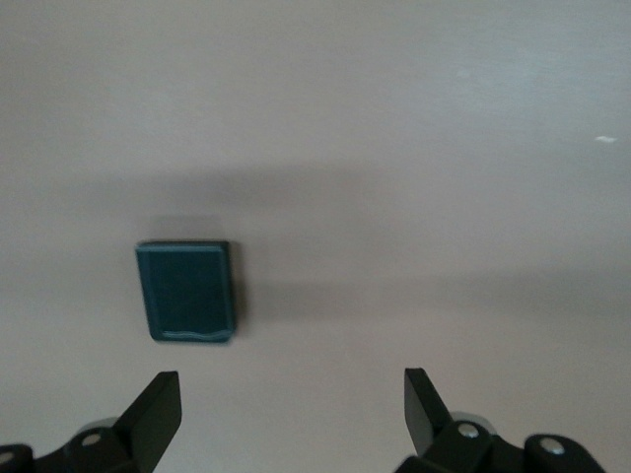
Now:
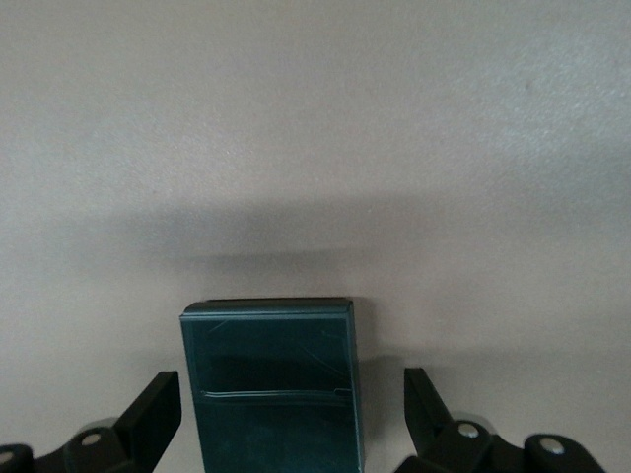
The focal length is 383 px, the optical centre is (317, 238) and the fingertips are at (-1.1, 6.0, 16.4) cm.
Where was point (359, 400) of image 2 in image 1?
[232, 300]
